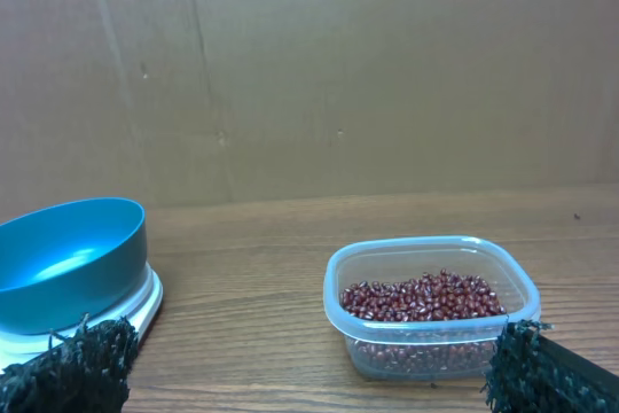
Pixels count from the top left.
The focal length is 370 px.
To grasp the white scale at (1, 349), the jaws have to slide left.
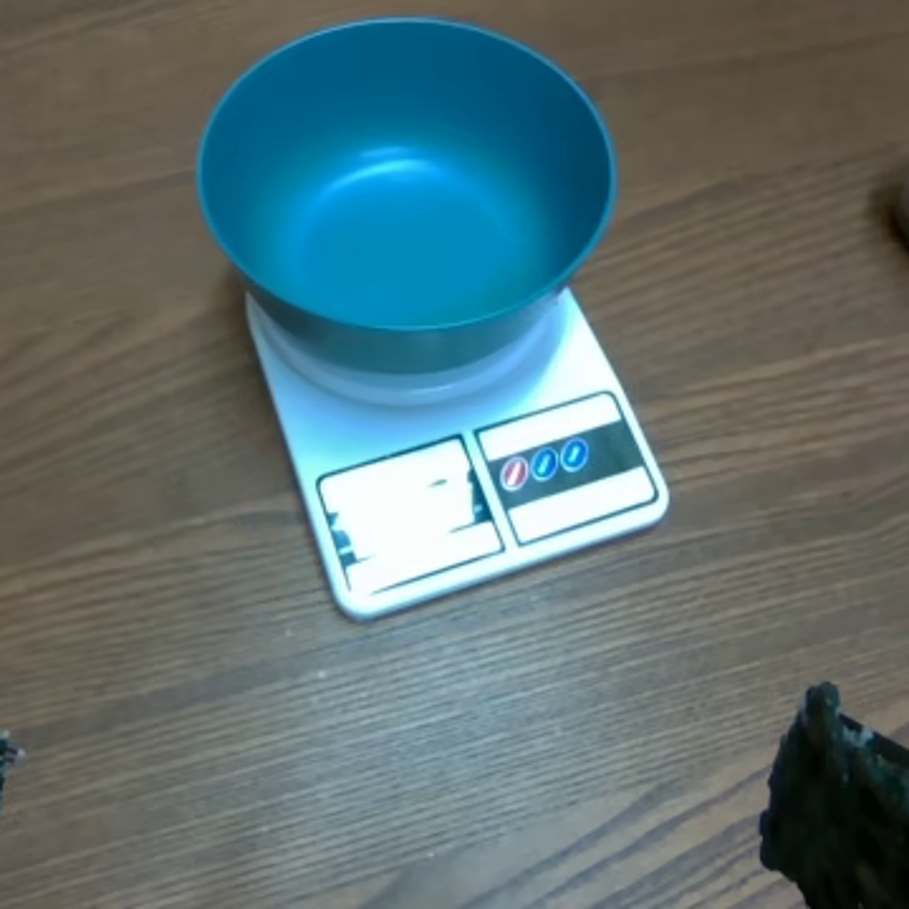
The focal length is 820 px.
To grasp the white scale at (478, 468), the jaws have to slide right.
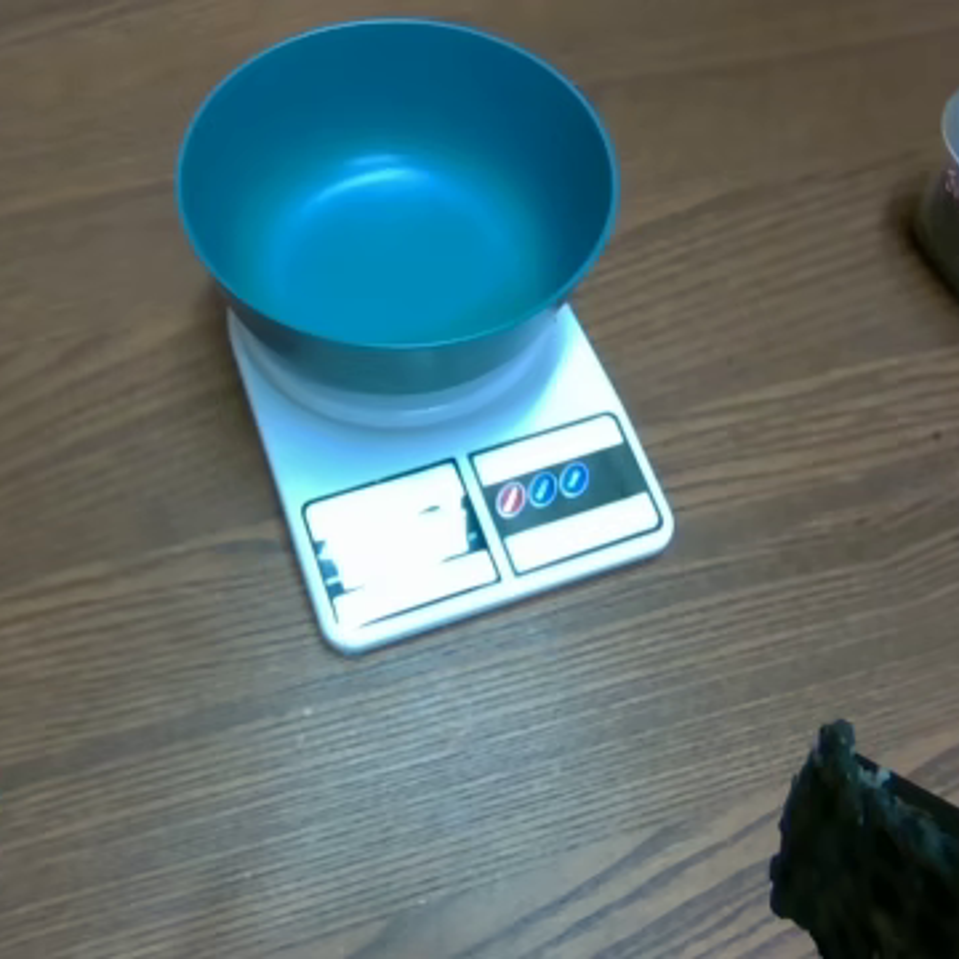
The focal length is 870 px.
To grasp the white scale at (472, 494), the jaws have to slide right.
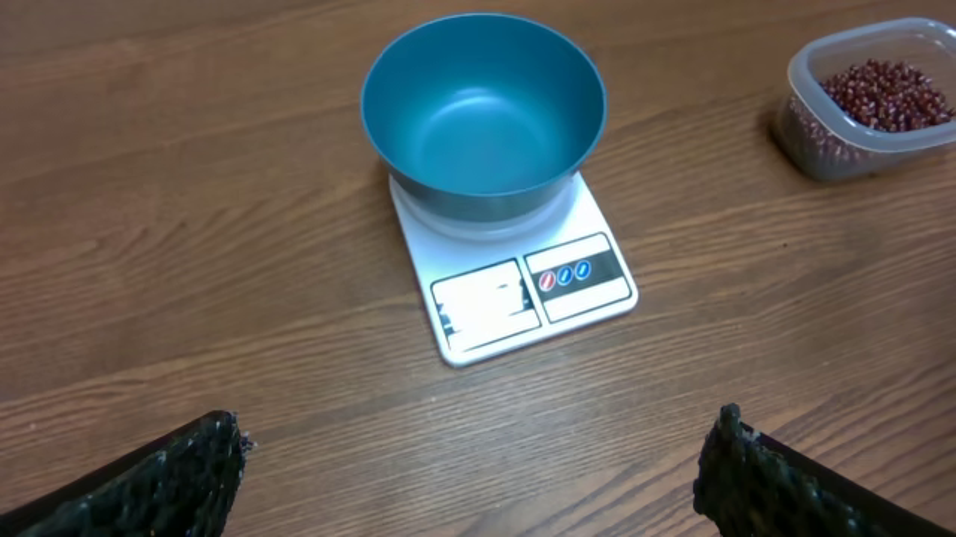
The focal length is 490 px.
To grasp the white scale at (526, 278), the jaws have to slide right.
